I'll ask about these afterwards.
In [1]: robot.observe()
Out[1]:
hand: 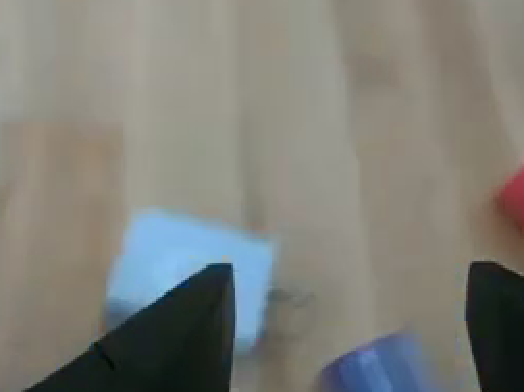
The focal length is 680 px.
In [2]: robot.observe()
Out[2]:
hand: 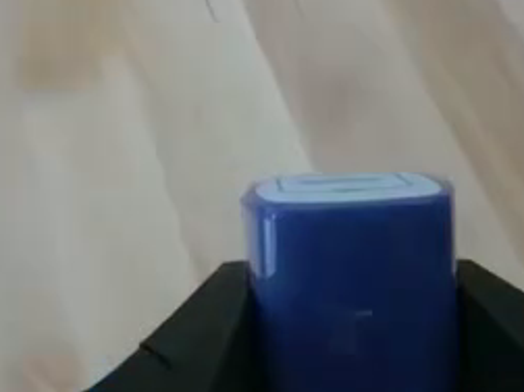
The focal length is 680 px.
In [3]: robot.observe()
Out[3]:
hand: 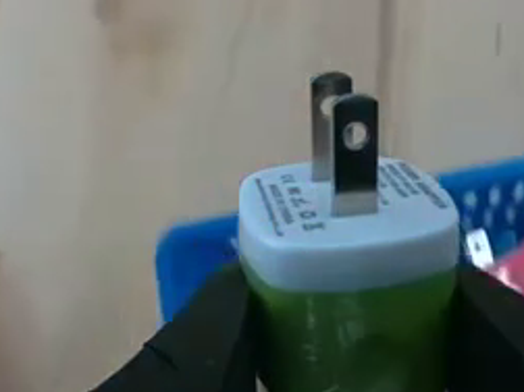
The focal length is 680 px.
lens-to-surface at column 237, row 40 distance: 25.7 cm
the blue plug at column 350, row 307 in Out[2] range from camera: 8.6 cm
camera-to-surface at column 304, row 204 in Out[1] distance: 25.1 cm
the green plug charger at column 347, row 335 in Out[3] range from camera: 8.6 cm
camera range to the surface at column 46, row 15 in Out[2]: 25.7 cm
